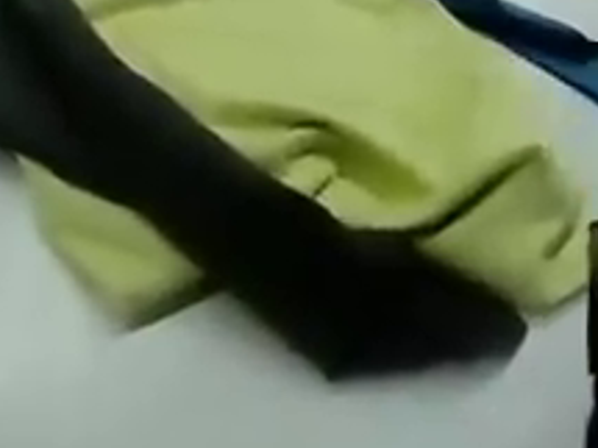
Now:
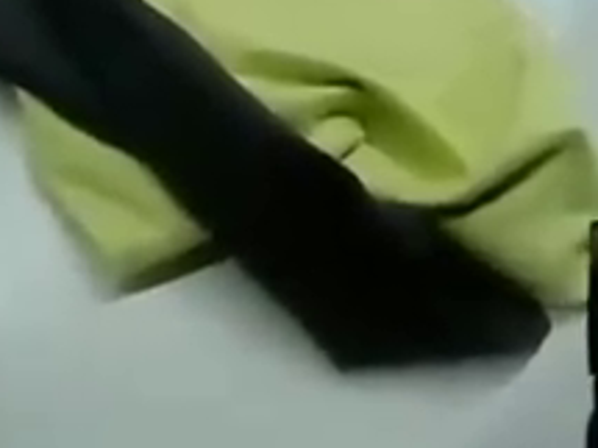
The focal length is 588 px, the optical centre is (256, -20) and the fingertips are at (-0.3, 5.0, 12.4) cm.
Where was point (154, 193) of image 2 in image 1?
[150, 239]
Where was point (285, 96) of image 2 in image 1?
[257, 141]
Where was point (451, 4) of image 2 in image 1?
[412, 37]
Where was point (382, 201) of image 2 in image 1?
[356, 230]
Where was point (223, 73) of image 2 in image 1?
[200, 126]
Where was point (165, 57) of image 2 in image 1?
[145, 115]
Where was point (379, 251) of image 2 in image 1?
[356, 272]
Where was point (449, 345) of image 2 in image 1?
[431, 353]
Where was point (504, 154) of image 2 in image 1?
[468, 174]
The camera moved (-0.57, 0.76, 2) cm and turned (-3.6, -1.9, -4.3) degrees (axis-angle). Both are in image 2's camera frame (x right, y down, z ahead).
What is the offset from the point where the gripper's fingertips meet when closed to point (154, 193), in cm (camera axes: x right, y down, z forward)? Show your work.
In image 1: (150, 239)
Lens distortion: too large to triangulate
Depth by eye ≈ 16.5 cm
Right of the camera ≈ -3.0 cm
Down from the camera ≈ 6.3 cm
Offset = (right, down, depth) - fingertips = (-3.0, 6.3, 16.5) - (-0.3, 5.0, 12.4) = (-2.7, 1.3, 4.1) cm
Is that point where the fingertips would close? no
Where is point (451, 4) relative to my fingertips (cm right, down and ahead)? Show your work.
In image 1: (412, 37)
Lens distortion: too large to triangulate
Depth by eye ≈ 32.5 cm
Right of the camera ≈ 11.3 cm
Down from the camera ≈ 1.4 cm
Offset = (right, down, depth) - fingertips = (11.3, 1.4, 32.5) - (-0.3, 5.0, 12.4) = (11.6, -3.6, 20.1) cm
Is that point where the fingertips would close? no
